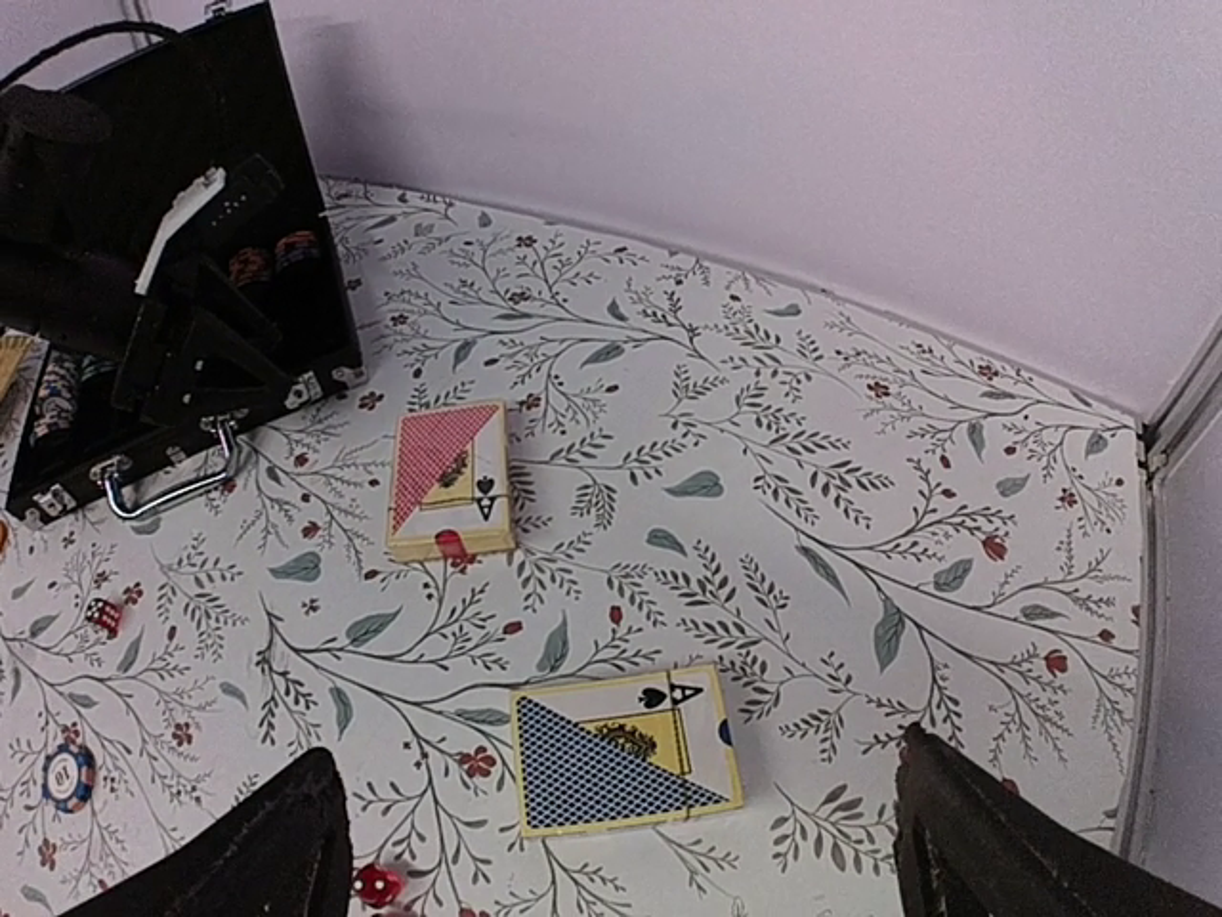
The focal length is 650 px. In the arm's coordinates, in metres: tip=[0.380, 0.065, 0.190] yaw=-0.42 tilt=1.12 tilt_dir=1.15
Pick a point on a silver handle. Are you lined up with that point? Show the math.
Silver handle: pixel (188, 488)
Spot straight below the gripper: (632, 859)
Error right in the picture ~ -0.276 m
Error up in the picture ~ 0.193 m
Picture right, in the arm's axes = (cos(yaw), sin(yaw)) = (cos(-0.42), sin(-0.42)) = (0.913, -0.408)
Picture up, in the arm's axes = (-sin(yaw), cos(yaw)) = (0.408, 0.913)
Move = error right * picture right + error up * picture up = -0.276 * (0.913, -0.408) + 0.193 * (0.408, 0.913) = (-0.173, 0.289) m
Goal = tip + move = (0.380, 0.065) + (-0.173, 0.289) = (0.207, 0.354) m
Distance to move = sqrt((-0.173)**2 + 0.289**2) = 0.337 m
Lined up (within 0.02 m)? 0.337 >= 0.02, so no
